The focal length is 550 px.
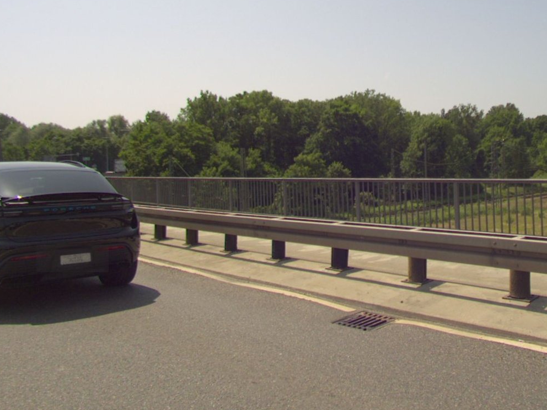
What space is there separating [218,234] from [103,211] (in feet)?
11.1

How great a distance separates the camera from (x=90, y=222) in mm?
5737

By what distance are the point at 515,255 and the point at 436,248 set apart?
27.7ft

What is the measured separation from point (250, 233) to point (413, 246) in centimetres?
5295

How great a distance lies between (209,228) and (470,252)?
159ft

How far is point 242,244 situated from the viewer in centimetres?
1042

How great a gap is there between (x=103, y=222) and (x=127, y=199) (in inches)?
13.9

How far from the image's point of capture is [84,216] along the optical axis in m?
5.60

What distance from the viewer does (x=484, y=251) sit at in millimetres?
52907

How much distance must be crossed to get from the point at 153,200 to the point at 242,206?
314 inches

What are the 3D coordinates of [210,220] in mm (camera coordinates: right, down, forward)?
(-978, 224, 9225)

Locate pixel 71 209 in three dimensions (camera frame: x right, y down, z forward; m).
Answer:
(-1.88, 0.02, 5.62)

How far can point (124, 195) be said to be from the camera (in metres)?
5.87

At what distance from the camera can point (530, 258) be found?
5023 cm

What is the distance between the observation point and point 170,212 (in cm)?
636

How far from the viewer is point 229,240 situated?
9.44m

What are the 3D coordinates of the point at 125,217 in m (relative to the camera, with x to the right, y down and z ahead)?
(-1.47, 0.11, 5.93)

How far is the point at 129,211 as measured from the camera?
5984 mm
